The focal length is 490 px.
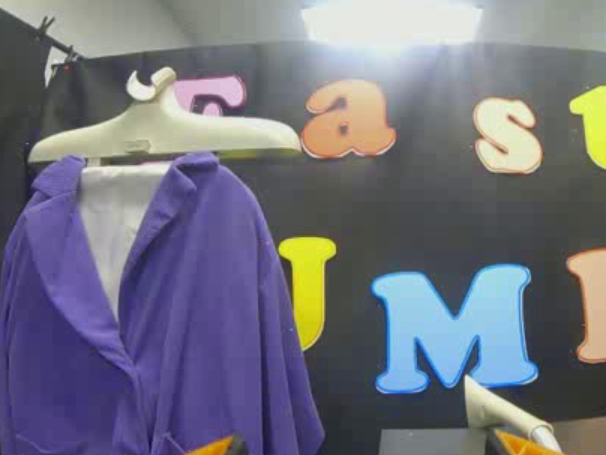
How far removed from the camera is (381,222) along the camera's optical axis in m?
1.10

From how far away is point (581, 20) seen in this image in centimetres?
265.9

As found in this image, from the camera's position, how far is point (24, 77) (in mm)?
1210

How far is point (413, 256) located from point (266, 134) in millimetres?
604

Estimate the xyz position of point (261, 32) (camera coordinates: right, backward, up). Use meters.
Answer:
(-0.350, -3.444, 1.679)

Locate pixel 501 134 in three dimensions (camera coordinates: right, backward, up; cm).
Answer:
(47.9, -111.0, 26.4)

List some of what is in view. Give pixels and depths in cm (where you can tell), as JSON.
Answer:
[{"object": "cream hanger", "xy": [161, 128]}, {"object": "purple jacket", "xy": [158, 364], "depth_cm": 48.2}, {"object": "dark cabinet", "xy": [593, 454]}]

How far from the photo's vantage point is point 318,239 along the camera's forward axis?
1.11m

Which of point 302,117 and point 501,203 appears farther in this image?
point 302,117

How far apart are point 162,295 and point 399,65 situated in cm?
98.0

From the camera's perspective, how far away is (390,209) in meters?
1.10

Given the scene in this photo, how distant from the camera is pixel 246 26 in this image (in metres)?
3.37

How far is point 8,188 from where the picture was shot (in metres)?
1.11

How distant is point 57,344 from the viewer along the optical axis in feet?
1.64

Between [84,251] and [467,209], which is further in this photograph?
[467,209]

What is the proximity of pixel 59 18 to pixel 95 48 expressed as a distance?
342mm

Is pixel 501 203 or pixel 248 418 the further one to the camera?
pixel 501 203

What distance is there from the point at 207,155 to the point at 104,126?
18.9 cm
